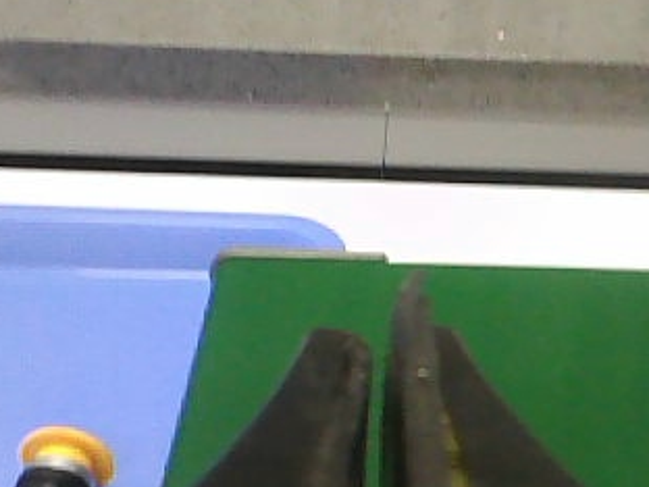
The distance between the lens and the spot at [394, 53] is 59.8cm.
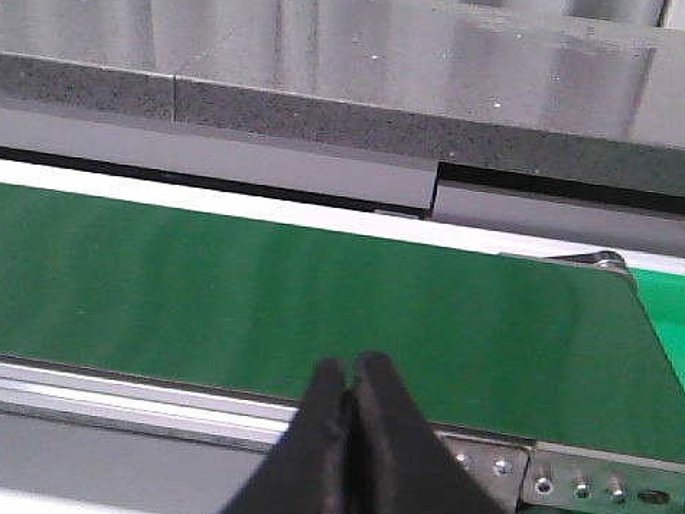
The distance between the lens and the spot at [540, 301] is 37.3cm.
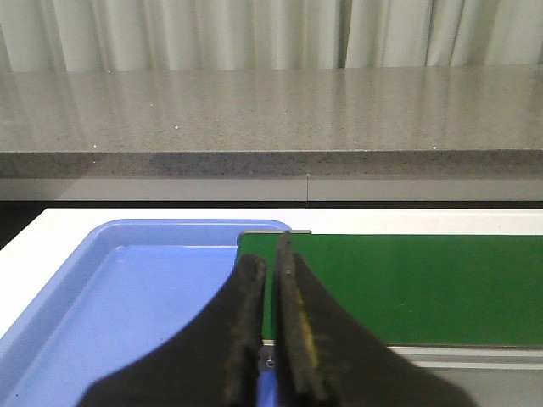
The distance between the lens and the spot at [97, 194] is 64.5cm.
